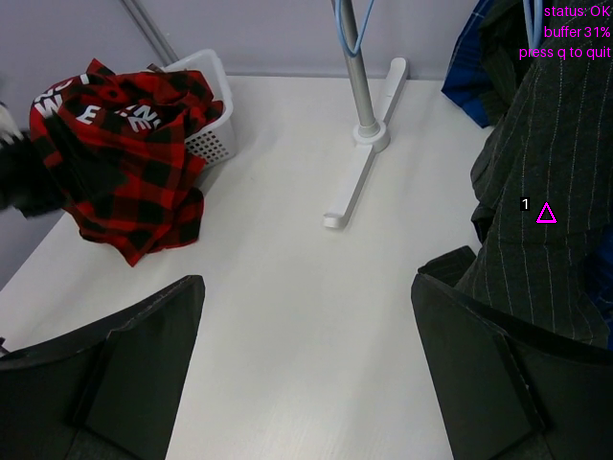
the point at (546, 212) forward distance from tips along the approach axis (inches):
2.1
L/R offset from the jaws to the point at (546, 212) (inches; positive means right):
4.9
